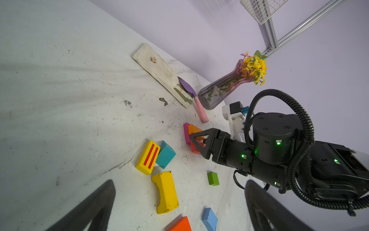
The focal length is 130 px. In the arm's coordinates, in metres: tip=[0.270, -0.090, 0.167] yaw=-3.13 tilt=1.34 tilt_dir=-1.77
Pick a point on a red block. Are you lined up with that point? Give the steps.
Red block: pixel (194, 149)
Spot straight below the gripper: (101, 219)
Error right in the image ≈ 0.169 m
Error up in the image ≈ 0.153 m
Image right, in the arm's axes = (cos(yaw), sin(yaw)) = (cos(-3.13), sin(-3.13)) = (-1.000, -0.012)
Image up, in the arm's axes = (-sin(yaw), cos(yaw)) = (0.012, -1.000)
Move = error right × image right + error up × image up = 0.169 × (-1.000, -0.012) + 0.153 × (0.012, -1.000) = (-0.167, -0.155) m
Goal = tip + move = (0.270, -0.090) + (-0.167, -0.155) = (0.103, -0.245) m
Distance to move = √((-0.167)² + (-0.155)²) = 0.228 m
Lined up (within 0.02 m)? 0.228 ≥ 0.02, so no
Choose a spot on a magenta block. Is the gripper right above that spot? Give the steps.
Magenta block: pixel (187, 133)
Spot straight below the gripper: (101, 219)
Error right in the image ≈ 0.157 m
Error up in the image ≈ 0.207 m
Image right, in the arm's axes = (cos(yaw), sin(yaw)) = (cos(-3.13), sin(-3.13)) = (-1.000, -0.012)
Image up, in the arm's axes = (-sin(yaw), cos(yaw)) = (0.012, -1.000)
Move = error right × image right + error up × image up = 0.157 × (-1.000, -0.012) + 0.207 × (0.012, -1.000) = (-0.155, -0.209) m
Goal = tip + move = (0.270, -0.090) + (-0.155, -0.209) = (0.115, -0.299) m
Distance to move = √((-0.155)² + (-0.209)²) = 0.260 m
Lined up (within 0.02 m)? 0.260 ≥ 0.02, so no
